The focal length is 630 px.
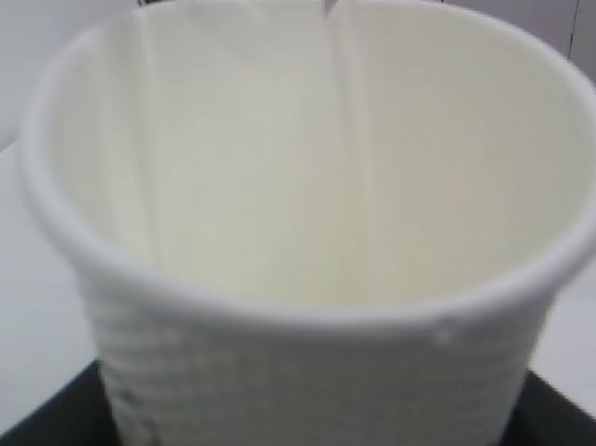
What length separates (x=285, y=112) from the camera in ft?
0.409

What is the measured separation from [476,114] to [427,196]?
20 mm

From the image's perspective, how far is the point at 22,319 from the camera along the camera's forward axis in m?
0.384

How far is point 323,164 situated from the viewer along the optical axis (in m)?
0.130

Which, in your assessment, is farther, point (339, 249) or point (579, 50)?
point (579, 50)

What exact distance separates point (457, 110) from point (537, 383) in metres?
0.047

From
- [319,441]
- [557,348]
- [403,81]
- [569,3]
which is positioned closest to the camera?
[319,441]

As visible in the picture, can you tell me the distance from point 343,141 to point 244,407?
0.072 m

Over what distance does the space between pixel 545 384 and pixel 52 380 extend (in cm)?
30.1

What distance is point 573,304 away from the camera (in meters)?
0.362

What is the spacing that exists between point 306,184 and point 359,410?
0.071m

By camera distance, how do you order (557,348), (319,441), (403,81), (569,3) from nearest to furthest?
1. (319,441)
2. (403,81)
3. (557,348)
4. (569,3)

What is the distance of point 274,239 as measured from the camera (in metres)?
0.136

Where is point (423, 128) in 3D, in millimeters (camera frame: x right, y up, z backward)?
(23, 18, -118)

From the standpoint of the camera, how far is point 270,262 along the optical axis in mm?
138

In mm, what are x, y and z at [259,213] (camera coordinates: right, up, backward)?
(-8, 2, -133)

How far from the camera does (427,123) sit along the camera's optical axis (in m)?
0.117

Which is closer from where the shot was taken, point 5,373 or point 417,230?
point 417,230

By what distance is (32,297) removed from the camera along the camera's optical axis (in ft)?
1.318

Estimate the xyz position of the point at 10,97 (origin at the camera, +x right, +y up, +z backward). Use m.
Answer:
(-0.275, 0.121, -0.608)

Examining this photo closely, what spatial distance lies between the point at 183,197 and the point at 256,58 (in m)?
0.030

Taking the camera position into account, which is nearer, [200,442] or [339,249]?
[200,442]

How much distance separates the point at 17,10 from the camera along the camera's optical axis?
599mm
